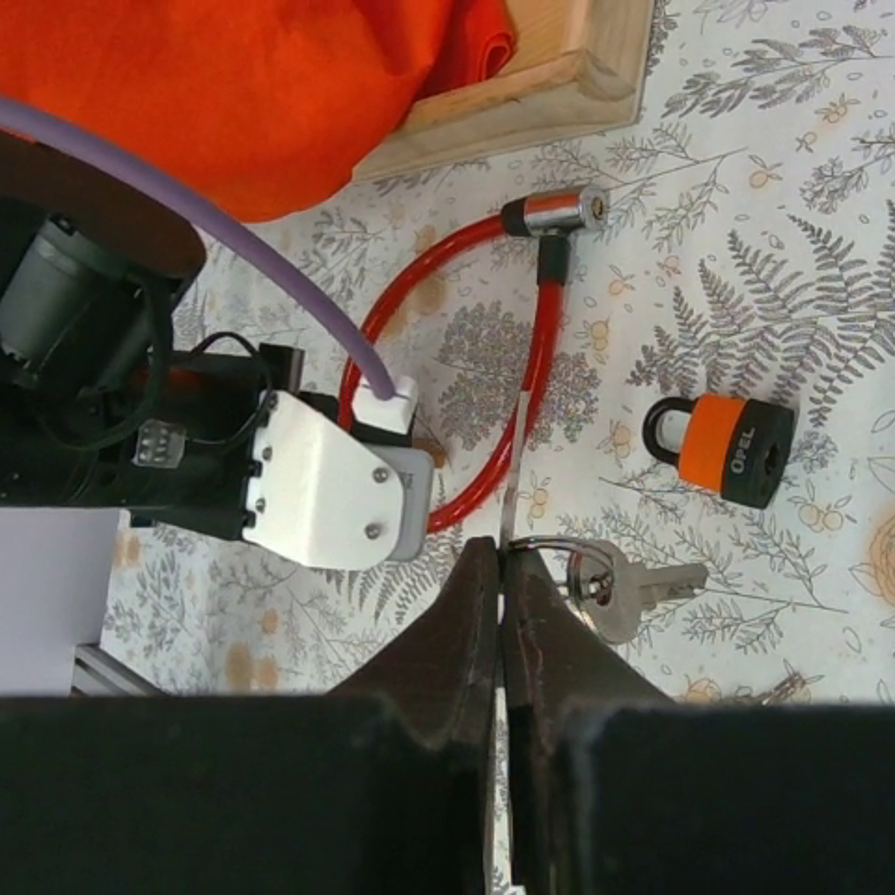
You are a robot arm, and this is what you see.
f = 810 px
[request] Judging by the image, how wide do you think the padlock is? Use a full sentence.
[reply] The span of the padlock from edge to edge is 41 millimetres.
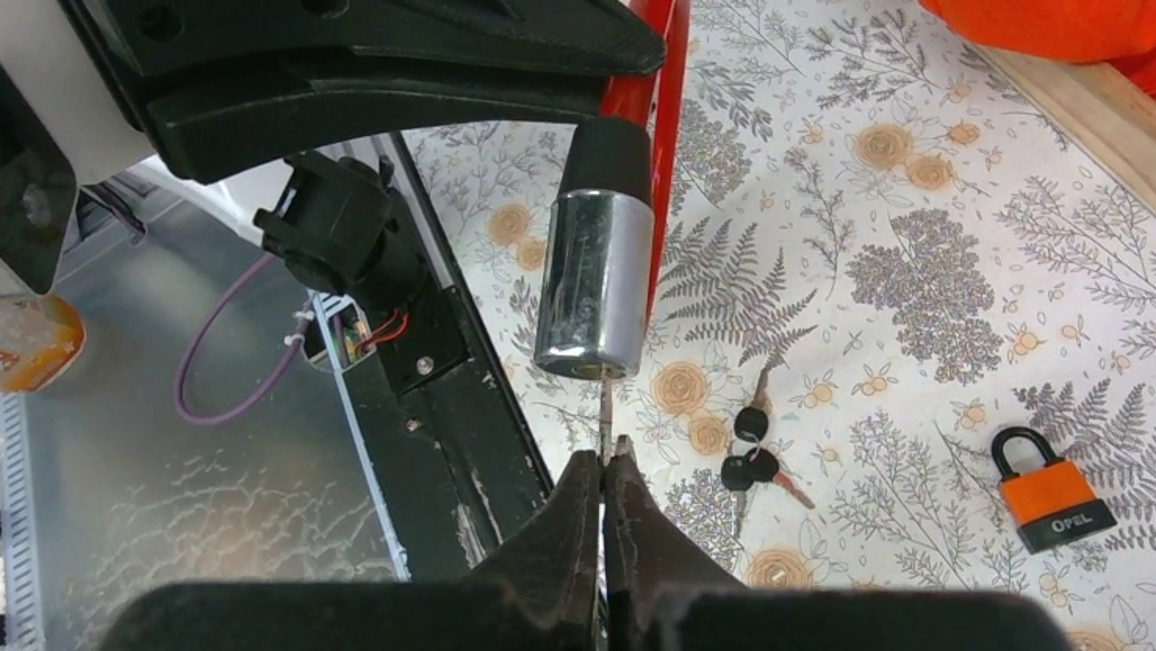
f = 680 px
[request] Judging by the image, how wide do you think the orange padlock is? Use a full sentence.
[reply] The span of the orange padlock from edge to edge is 43 millimetres.
